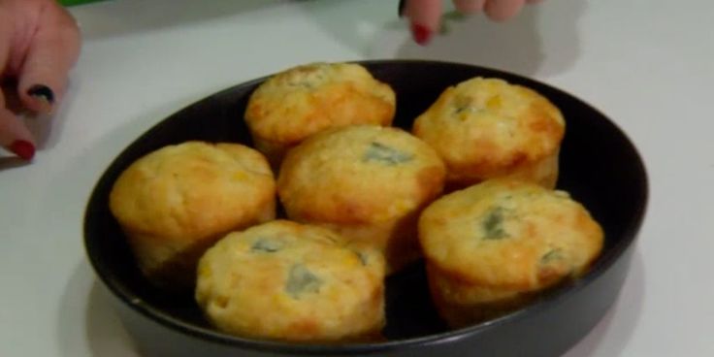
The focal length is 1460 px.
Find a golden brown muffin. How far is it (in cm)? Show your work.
Pixel: (291, 284)
Edges: (198, 275), (382, 296)
Size in pixels = √((382 − 198)² + (296 − 275)²) = 185 px
Real size ≈ 7.0 cm
Distance from the camera = focal length × real size / size in pixels = 1460 × 7.0 / 185 = 55.2 cm
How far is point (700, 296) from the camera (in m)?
0.594
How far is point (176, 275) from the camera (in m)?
0.607
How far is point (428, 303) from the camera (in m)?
0.597
